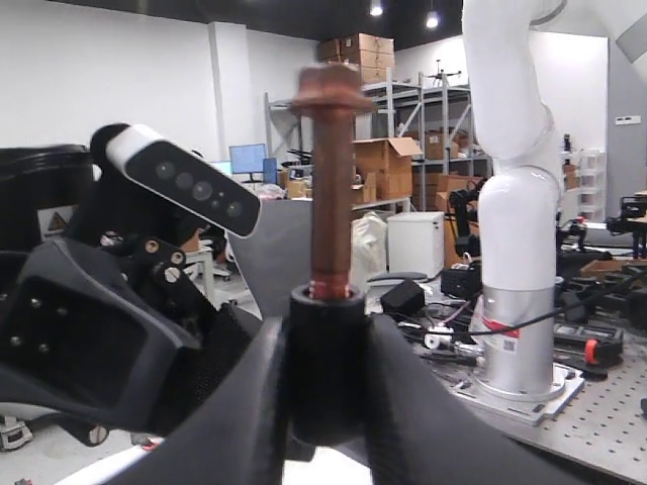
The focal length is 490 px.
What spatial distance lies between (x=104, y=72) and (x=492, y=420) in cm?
465.5

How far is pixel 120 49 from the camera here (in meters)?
4.54

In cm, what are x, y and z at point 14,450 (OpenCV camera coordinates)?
(-149.6, 109.7, 237.3)

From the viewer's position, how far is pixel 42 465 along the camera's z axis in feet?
7.33

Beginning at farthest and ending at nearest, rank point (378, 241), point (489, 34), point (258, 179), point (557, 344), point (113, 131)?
point (258, 179) > point (378, 241) > point (557, 344) > point (489, 34) > point (113, 131)

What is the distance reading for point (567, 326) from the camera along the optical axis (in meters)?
0.90

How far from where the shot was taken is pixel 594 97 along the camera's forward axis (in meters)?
4.47

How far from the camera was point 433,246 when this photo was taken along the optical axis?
382.4cm

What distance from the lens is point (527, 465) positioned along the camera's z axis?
68 mm

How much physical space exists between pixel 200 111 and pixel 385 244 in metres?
2.49

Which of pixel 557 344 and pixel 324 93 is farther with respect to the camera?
pixel 557 344

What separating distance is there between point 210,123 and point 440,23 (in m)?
3.06

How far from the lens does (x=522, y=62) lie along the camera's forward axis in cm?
63.1

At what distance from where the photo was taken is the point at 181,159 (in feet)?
0.65

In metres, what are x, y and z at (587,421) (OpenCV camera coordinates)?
(0.339, 0.260, 0.646)

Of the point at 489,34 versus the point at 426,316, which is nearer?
the point at 489,34

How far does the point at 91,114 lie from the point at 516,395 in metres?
4.49

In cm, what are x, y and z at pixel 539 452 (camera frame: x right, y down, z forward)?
(25.7, 27.9, 60.2)

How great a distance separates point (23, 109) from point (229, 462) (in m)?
4.67

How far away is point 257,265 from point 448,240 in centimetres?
244.6

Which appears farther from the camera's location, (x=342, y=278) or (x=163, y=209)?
(x=163, y=209)

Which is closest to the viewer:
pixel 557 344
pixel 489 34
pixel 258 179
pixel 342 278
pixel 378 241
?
pixel 342 278

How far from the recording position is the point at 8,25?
389.0 cm
